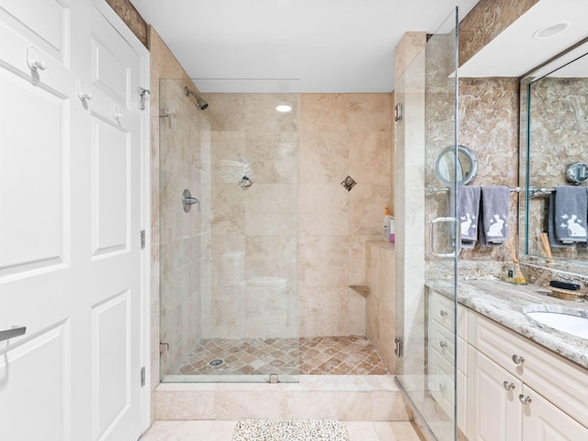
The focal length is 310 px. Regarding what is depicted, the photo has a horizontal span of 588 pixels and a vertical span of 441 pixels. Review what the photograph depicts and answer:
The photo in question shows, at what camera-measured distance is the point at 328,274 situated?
3.03 m

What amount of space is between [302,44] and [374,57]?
0.56 meters

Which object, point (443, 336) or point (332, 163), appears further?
point (332, 163)

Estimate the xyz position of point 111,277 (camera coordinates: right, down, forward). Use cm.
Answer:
(-88, 27, 147)

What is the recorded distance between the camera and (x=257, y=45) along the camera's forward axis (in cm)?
207

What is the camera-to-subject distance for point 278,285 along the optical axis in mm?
2169

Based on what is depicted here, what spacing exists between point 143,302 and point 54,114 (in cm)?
111

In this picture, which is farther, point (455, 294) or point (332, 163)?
point (332, 163)

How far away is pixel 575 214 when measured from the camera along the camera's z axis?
1.64 m

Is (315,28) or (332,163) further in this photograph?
(332,163)

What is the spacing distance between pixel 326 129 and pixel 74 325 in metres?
2.52

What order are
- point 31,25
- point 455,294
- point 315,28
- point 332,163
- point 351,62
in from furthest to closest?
point 332,163, point 351,62, point 315,28, point 455,294, point 31,25

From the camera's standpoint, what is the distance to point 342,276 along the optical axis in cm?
303

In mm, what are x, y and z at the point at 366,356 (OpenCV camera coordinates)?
(589, 1114, 2506)

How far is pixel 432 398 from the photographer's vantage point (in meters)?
1.64

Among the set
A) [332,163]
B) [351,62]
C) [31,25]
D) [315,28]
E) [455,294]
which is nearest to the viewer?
[31,25]

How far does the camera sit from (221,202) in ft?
6.95

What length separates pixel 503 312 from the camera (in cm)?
133

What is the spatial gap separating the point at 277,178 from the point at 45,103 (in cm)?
131

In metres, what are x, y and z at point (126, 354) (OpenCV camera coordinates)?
(-0.89, 0.71, 1.61)

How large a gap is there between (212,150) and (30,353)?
148cm

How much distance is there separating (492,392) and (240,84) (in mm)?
2189

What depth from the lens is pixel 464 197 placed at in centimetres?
193
